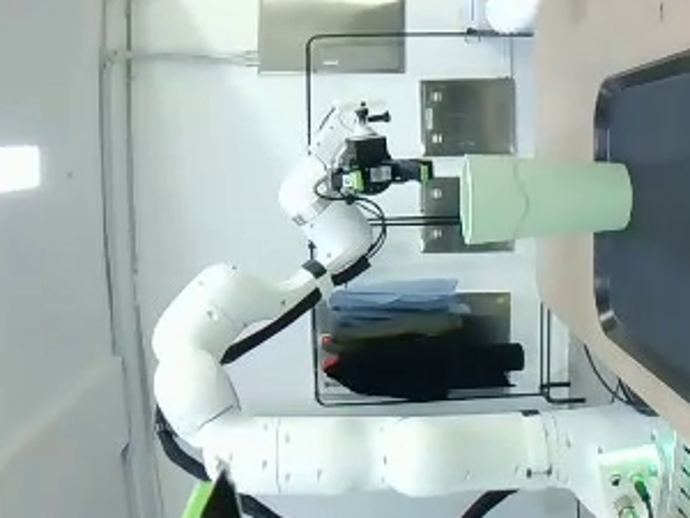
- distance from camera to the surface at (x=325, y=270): 1.32 m
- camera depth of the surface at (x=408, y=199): 4.38 m
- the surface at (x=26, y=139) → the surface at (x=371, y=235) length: 2.36 m
